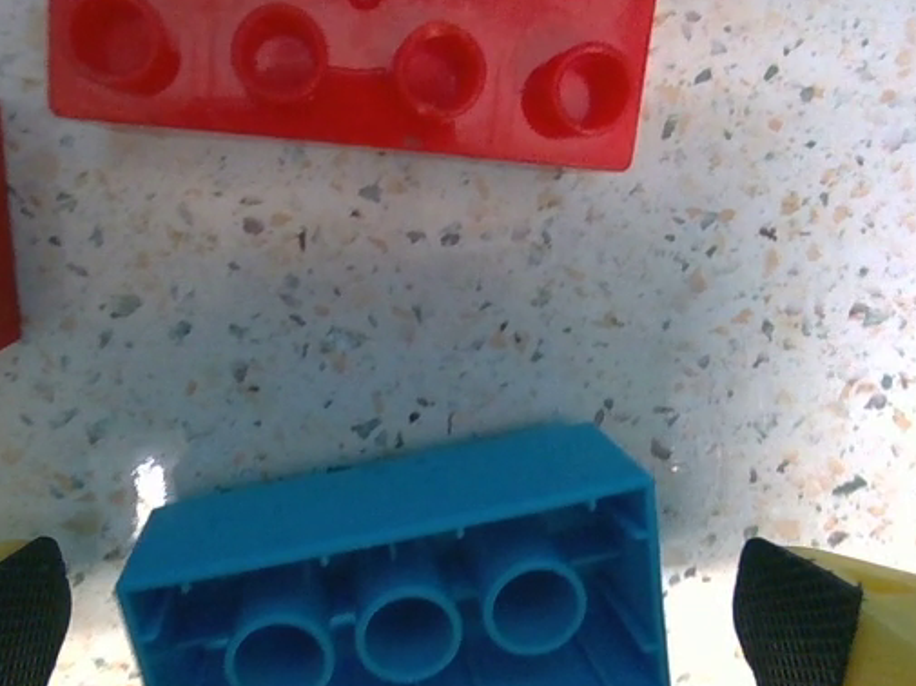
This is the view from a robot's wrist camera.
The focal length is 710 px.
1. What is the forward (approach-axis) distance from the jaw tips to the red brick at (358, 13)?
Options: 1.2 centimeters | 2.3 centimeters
1.2 centimeters
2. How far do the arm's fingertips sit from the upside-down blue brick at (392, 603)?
0.3 centimeters
